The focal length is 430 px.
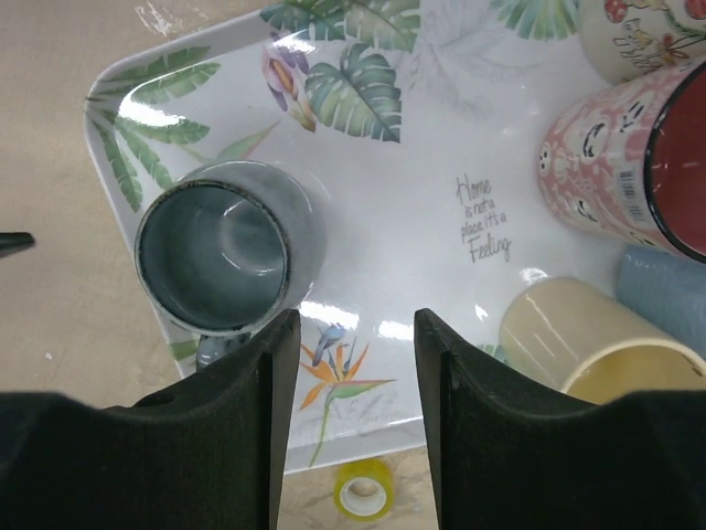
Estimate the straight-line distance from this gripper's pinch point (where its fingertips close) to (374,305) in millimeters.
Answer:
157

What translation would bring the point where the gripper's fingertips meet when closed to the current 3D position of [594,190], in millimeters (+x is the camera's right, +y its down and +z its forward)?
(113, -54, 57)

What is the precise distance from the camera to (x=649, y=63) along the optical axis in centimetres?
22.3

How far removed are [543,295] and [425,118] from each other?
13.7 cm

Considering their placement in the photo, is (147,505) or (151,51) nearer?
(147,505)

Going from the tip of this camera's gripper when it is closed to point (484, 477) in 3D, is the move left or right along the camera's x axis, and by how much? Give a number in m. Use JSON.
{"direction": "right", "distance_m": 0.021}

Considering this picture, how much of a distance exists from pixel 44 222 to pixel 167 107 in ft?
0.417

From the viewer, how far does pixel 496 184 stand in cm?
28.2

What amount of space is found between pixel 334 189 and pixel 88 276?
19.5 cm

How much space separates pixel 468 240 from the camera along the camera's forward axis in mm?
291

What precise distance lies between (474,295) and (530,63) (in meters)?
0.151

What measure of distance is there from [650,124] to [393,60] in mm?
158

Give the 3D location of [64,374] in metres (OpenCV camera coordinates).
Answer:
(-0.234, 0.082, 0.338)

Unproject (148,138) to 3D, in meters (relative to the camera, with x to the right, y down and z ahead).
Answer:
(-0.142, -0.088, 0.288)

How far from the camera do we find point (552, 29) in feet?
0.855

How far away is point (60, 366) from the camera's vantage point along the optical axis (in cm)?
33.6

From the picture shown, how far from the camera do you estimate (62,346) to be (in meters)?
0.332

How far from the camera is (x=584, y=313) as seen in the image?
0.242 metres

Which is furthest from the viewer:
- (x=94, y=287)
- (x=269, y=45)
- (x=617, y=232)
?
(x=94, y=287)

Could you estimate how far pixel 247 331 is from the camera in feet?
0.720

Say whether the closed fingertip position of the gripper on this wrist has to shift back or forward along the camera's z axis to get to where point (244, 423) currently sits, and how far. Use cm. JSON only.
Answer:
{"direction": "back", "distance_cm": 7.2}

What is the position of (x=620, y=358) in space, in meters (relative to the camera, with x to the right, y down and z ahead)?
(0.171, 0.057, 0.282)

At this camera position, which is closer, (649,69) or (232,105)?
(649,69)

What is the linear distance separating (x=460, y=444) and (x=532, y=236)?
0.235m

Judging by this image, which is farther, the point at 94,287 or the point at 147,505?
the point at 94,287

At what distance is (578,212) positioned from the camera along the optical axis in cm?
23.7

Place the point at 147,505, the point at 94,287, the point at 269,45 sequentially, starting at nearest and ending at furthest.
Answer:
the point at 147,505
the point at 269,45
the point at 94,287
